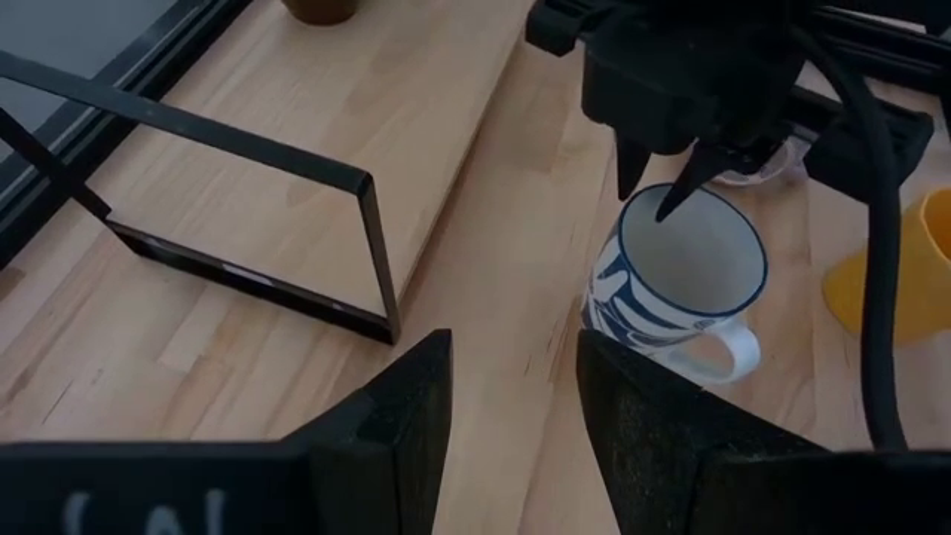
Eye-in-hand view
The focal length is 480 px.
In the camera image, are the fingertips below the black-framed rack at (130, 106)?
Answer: Yes.
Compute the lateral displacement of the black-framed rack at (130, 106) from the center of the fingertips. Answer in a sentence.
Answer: The sideways correction needed to align the end effector with the black-framed rack at (130, 106) is 6 inches to the left.
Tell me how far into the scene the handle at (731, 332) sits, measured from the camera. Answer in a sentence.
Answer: From the look of it, the handle at (731, 332) is 10 inches from the camera.
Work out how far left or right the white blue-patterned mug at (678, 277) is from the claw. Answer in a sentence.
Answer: The left/right displacement of the white blue-patterned mug at (678, 277) relative to the tool tip is 4 inches to the right.
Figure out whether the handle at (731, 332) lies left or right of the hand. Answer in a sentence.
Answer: The lateral correction needed for the handle at (731, 332) is to the right.
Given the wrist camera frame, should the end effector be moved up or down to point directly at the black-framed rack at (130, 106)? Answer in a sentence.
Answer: To face the black-framed rack at (130, 106) head-on, the arm should shift in its camera frame up.
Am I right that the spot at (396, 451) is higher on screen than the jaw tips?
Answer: No.
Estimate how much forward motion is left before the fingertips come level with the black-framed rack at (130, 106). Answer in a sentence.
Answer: The axial distance from the jaws to the black-framed rack at (130, 106) is 4 inches.
